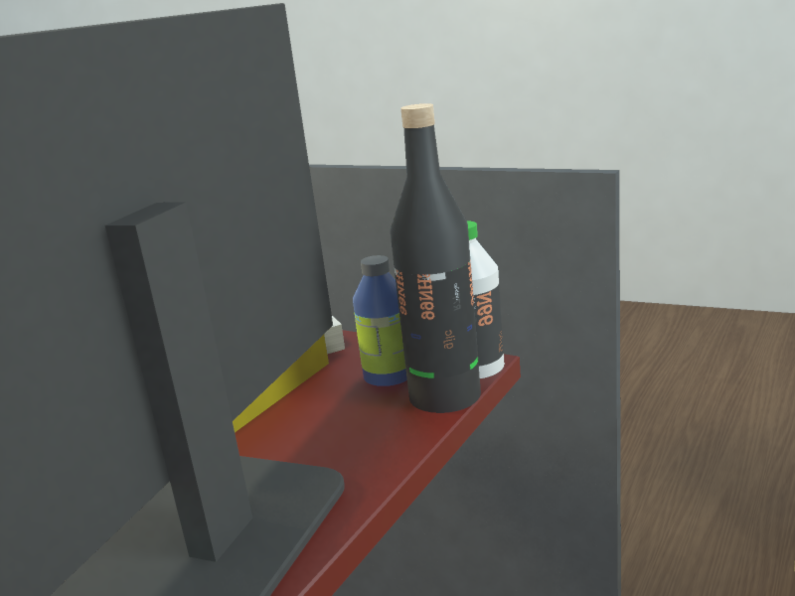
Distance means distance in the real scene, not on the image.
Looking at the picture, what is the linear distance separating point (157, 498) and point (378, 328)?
11.03 inches

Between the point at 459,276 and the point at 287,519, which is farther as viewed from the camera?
the point at 459,276

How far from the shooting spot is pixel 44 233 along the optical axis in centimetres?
46.9

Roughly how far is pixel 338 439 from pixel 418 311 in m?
0.149

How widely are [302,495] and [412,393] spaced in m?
0.181

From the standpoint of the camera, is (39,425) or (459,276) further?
(459,276)

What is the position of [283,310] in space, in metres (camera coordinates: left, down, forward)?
(0.107, 0.012, 0.736)

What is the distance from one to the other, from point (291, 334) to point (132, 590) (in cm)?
26.7

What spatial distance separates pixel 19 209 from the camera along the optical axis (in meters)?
0.451

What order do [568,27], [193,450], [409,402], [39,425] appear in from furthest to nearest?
[568,27], [409,402], [193,450], [39,425]

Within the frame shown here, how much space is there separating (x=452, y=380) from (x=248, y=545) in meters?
0.264

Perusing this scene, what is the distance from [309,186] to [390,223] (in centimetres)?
58.1

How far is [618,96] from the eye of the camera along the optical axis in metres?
2.978

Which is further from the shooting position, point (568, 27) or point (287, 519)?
point (568, 27)

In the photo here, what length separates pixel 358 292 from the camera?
842 mm

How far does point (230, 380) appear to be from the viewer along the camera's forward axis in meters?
0.657

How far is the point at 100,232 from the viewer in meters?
0.512

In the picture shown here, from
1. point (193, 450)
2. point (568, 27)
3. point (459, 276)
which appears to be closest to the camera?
point (193, 450)

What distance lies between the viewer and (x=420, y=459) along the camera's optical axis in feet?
2.364

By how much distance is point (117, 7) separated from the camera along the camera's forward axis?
3.867 meters

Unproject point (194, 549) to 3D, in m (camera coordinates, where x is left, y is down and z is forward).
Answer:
(0.157, 0.195, 0.606)

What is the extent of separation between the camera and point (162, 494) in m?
0.696

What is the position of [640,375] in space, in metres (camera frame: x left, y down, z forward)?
(-0.827, 0.266, 2.665)
